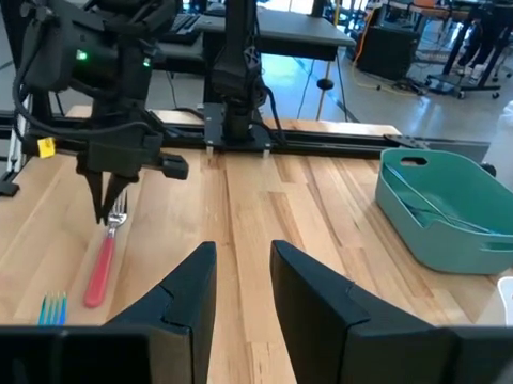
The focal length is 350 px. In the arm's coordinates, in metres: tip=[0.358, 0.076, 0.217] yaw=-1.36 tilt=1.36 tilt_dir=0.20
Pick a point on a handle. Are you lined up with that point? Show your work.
Handle: pixel (98, 271)
Spot straight below the gripper: below the image
Offset right in the image: about -0.125 m
Offset up in the image: about 0.201 m
Image right, in the arm's axes = (cos(yaw), sin(yaw)) = (cos(-1.36), sin(-1.36)) = (0.209, -0.978)
Image up, in the arm's axes = (-sin(yaw), cos(yaw)) = (0.978, 0.209)
Move = offset right * image right + offset up * image up = -0.125 * (0.209, -0.978) + 0.201 * (0.978, 0.209) = (0.170, 0.164) m
Goal = tip + move = (0.358, 0.076) + (0.170, 0.164) = (0.528, 0.240) m
Distance to move = sqrt(0.170^2 + 0.164^2) = 0.236 m
Lined up (within 0.02 m)? 0.236 >= 0.02, so no
